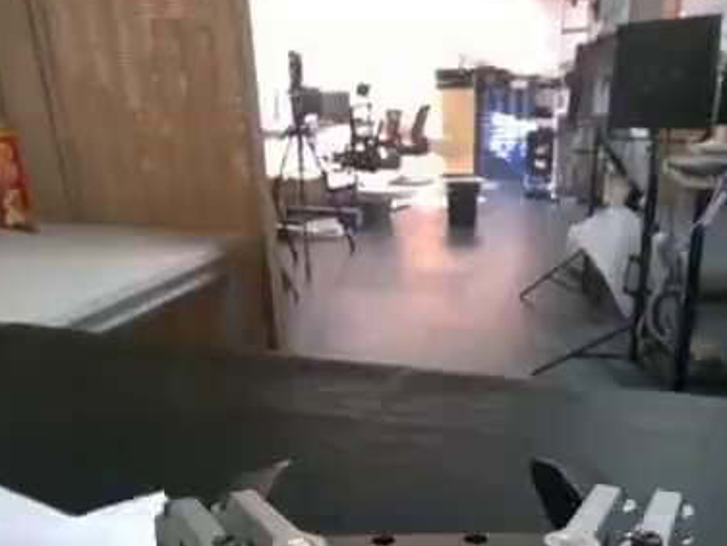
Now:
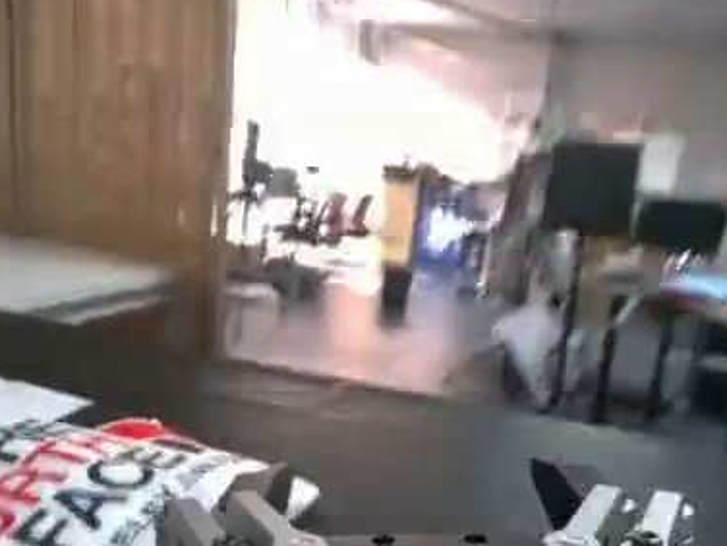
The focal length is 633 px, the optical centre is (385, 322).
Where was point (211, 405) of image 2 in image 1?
[272, 417]
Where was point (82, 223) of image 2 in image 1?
[131, 203]
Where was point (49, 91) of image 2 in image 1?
[78, 74]
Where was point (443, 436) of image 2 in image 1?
[505, 429]
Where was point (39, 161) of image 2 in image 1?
[81, 146]
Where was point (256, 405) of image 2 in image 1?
[315, 410]
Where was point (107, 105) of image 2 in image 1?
[136, 80]
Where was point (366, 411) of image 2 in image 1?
[425, 405]
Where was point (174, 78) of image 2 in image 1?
[197, 43]
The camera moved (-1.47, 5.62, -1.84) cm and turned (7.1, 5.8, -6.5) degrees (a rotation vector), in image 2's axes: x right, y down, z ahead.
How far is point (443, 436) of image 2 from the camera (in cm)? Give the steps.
Match in image 1: (505, 429)
Lens distortion: small
Without the rotation = (505, 429) rotated by (-7.1, -5.8, 6.5) degrees = (425, 519)
Shift in y = 519 − 436 = 83 px
Pixels from centre = 519 − 322 = 197 px
Depth = (focal length × move down − pixels from centre × move ahead) / shift = (633 × 5.62 − 197 × (-1.84)) / 83 = (3557.46 − (-362.48)) / 83 = 3919.94 / 83 = 47.2 cm
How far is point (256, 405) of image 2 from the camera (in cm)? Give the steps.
Match in image 1: (315, 410)
Lens distortion: small
Without the rotation = (315, 410) rotated by (-7.1, -5.8, 6.5) degrees = (232, 481)
Shift in y = 481 − 405 = 76 px
Pixels from centre = 481 − 322 = 159 px
Depth = (focal length × move down − pixels from centre × move ahead) / shift = (633 × 5.62 − 159 × (-1.84)) / 76 = (3557.46 − (-292.56)) / 76 = 3850.02 / 76 = 50.7 cm
